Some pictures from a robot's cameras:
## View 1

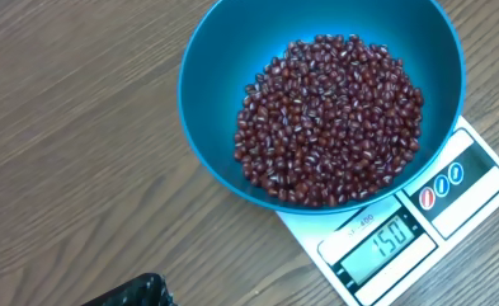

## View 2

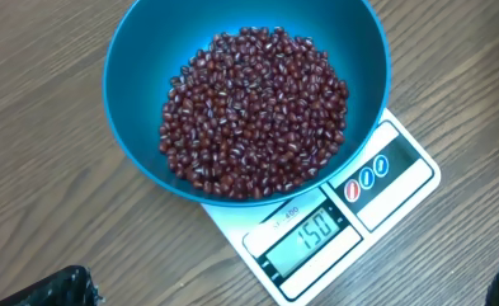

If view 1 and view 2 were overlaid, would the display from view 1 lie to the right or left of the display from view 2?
right

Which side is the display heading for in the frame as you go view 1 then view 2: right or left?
left

